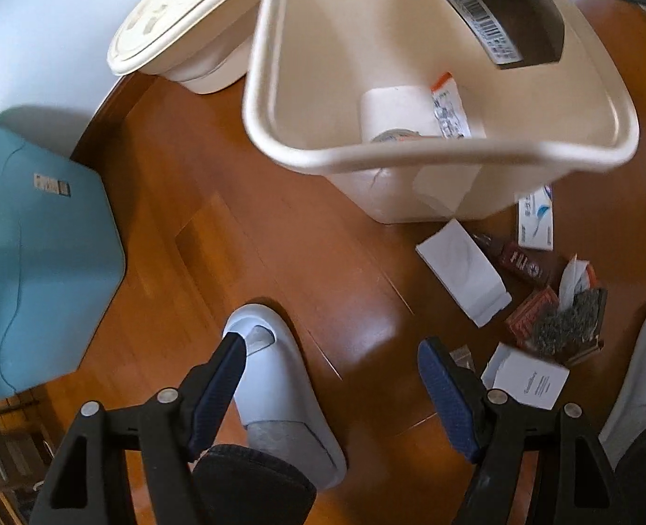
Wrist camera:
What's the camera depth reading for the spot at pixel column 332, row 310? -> Approximately 0.368 metres
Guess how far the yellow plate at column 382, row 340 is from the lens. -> Not found
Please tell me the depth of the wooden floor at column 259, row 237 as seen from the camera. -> Approximately 0.404 metres
